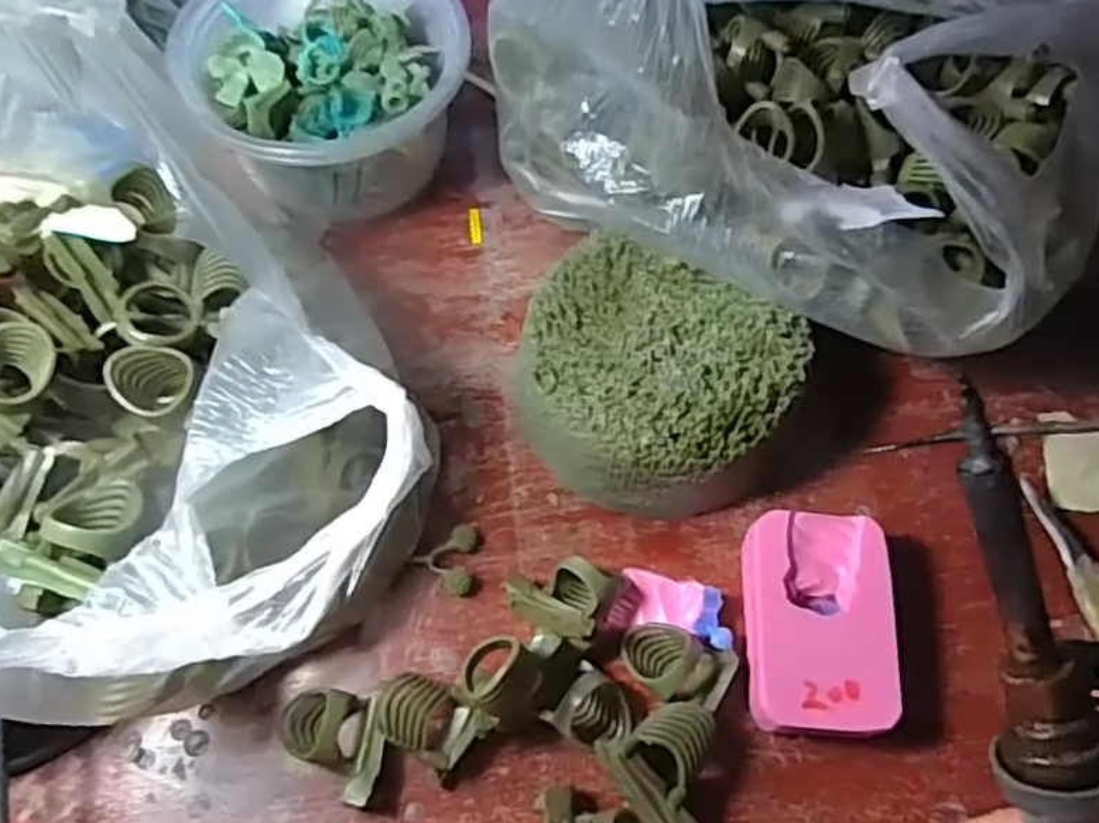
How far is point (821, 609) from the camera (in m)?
0.272
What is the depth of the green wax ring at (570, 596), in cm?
28.7
